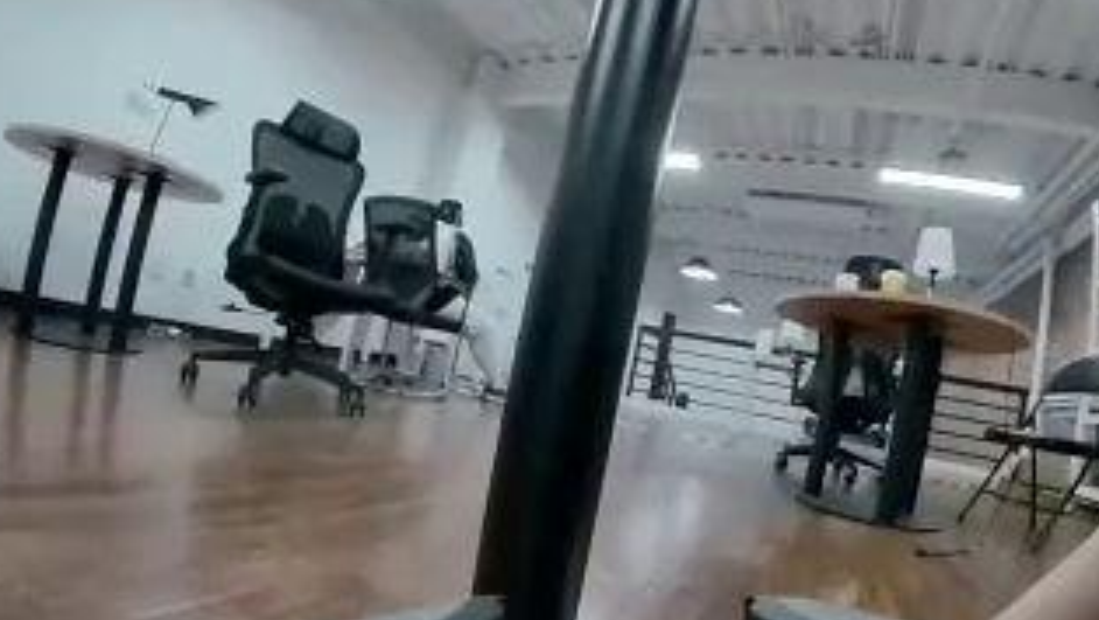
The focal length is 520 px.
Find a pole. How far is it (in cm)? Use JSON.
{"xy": [593, 257], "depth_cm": 20.9}
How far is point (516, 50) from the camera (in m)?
4.26
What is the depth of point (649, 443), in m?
2.76
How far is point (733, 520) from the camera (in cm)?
139.3
